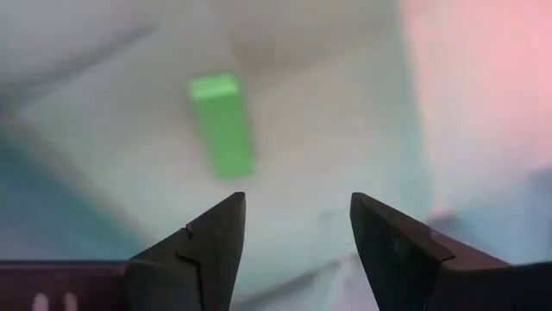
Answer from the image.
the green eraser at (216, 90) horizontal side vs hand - Left
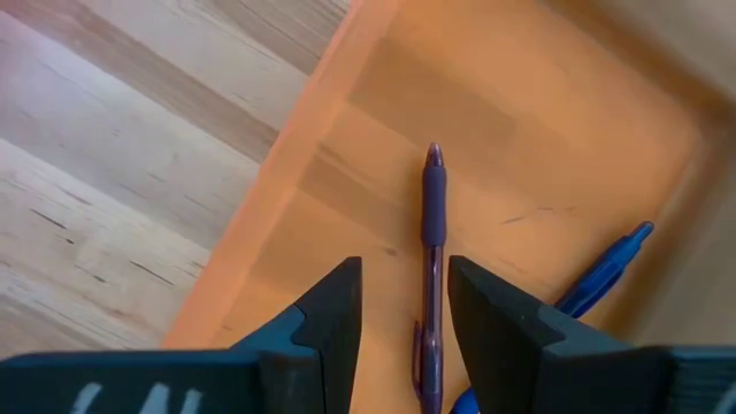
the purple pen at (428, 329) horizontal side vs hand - Right
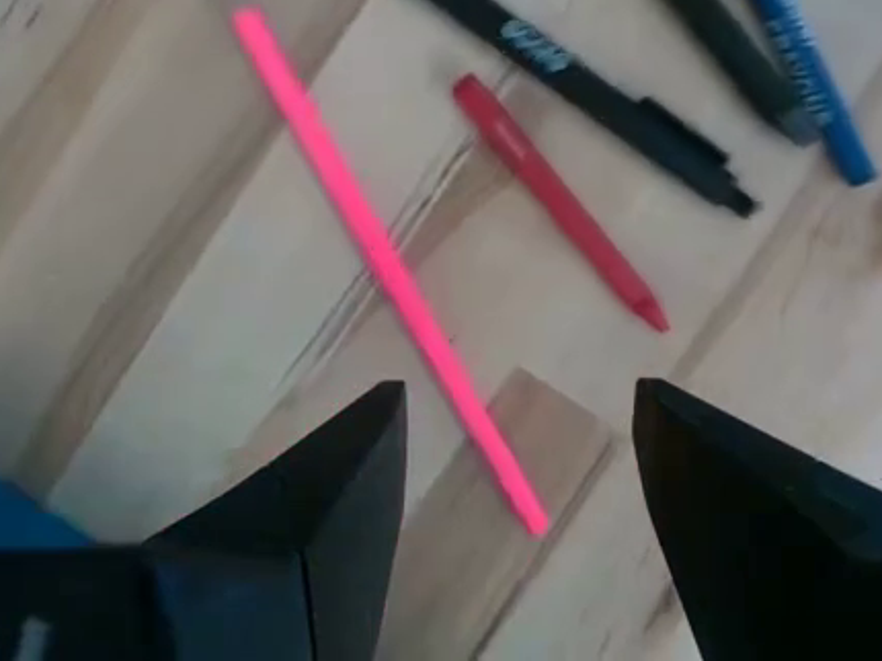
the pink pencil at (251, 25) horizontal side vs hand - Left
